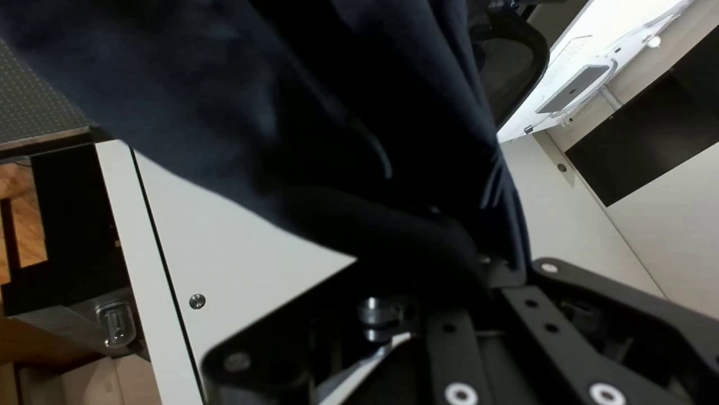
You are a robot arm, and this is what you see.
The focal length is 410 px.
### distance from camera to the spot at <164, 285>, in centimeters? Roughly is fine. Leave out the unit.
160

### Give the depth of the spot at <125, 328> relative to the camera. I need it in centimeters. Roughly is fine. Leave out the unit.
166

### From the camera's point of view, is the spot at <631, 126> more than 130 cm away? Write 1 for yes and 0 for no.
1

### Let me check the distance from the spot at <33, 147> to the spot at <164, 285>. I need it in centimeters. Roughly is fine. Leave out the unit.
71

